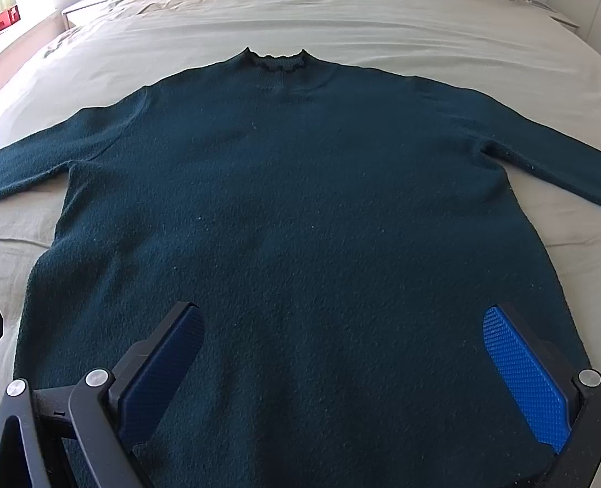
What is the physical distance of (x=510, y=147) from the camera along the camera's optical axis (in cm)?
35.5

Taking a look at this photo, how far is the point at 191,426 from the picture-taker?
0.193 meters

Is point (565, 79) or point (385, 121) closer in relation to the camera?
point (385, 121)

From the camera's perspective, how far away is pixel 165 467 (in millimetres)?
172

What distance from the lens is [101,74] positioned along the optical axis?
0.493 metres

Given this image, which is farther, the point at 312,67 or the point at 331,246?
the point at 312,67

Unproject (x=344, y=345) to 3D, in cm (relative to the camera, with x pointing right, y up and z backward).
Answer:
(2.9, -7.0, -22.9)

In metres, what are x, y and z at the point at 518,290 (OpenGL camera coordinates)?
(0.181, -0.043, -0.245)

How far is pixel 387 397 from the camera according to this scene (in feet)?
0.674

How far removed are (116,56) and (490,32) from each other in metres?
0.848

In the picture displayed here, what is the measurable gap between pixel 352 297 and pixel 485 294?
0.109m

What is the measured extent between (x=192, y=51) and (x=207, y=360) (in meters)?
0.532

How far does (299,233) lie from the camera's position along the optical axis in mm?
282

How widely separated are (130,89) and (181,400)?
0.455 metres

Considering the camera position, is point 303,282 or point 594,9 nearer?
point 303,282

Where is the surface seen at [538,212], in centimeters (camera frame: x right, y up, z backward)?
(24.9, 2.9, -29.8)

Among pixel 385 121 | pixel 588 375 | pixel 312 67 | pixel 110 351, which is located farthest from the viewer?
pixel 312 67

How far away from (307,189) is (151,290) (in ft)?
0.533

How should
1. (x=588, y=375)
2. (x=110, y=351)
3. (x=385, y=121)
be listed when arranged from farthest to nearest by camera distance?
(x=385, y=121)
(x=110, y=351)
(x=588, y=375)

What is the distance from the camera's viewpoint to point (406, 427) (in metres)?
0.192

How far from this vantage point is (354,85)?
0.414 meters

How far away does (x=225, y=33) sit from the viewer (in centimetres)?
57.4

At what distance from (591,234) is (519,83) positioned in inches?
13.51
